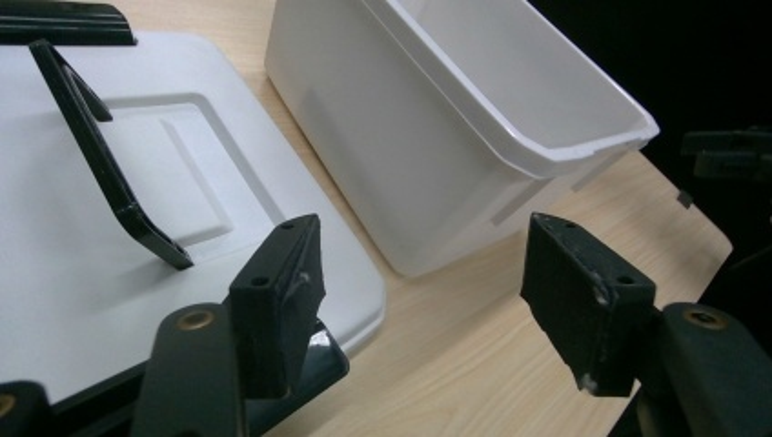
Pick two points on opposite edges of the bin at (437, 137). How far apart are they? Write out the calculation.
Actual size ≈ 20.6 cm
Edge pixels: (322, 163), (545, 20)
Size in the image = √((545 − 322)² + (163 − 20)²) = 265 px
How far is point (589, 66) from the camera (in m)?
0.288
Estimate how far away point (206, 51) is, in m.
0.265
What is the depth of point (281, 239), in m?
0.090
